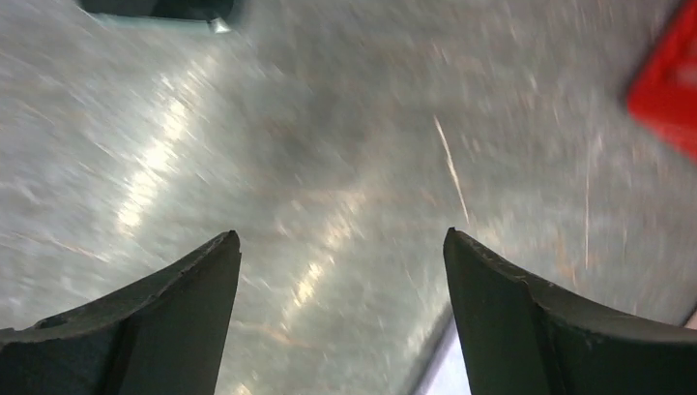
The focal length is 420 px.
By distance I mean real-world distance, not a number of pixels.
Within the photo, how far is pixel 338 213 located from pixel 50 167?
0.144 metres

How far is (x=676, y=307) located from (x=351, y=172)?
10.13 inches

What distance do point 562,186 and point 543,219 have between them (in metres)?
0.022

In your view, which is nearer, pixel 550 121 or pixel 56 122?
pixel 56 122

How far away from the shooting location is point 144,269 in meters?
0.222

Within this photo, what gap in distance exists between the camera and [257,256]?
0.231 m

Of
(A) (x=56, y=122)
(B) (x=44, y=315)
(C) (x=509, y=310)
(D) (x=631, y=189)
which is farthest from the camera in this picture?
(D) (x=631, y=189)

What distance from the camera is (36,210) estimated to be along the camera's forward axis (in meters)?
0.204

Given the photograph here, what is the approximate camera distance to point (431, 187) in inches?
9.25

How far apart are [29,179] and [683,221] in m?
0.382

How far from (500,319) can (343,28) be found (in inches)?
6.15

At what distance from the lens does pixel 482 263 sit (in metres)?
0.111

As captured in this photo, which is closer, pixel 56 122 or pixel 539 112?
pixel 56 122

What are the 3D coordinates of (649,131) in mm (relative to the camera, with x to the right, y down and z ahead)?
(180, -40, 247)

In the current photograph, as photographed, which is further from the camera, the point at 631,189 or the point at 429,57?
the point at 631,189

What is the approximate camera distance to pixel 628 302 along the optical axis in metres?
0.285

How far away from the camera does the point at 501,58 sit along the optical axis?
0.718 feet

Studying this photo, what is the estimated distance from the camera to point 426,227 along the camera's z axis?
0.795 feet

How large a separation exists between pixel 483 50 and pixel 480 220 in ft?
0.312

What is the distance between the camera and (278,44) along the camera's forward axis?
0.652ft

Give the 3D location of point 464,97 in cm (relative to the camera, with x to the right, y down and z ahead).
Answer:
(6.2, -5.4, 22.2)

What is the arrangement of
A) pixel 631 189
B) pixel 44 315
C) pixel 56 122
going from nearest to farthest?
pixel 56 122 → pixel 44 315 → pixel 631 189

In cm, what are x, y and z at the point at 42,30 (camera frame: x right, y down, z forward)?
(-13.6, -7.4, 18.1)
